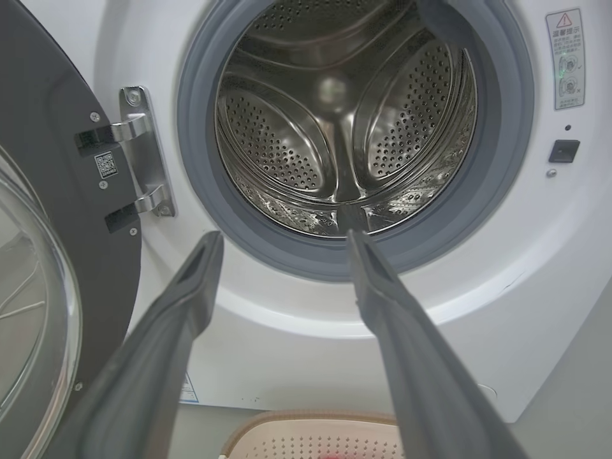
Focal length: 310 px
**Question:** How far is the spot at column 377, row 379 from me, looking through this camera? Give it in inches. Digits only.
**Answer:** 18.5

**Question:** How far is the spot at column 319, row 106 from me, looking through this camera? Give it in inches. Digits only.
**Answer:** 25.6

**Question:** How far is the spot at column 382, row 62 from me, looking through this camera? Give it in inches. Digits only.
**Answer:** 24.0

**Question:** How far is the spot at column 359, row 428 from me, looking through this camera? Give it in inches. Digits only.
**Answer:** 16.7

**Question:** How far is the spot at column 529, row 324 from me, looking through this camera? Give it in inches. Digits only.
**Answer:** 15.6

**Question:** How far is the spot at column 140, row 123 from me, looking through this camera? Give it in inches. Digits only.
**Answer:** 11.6

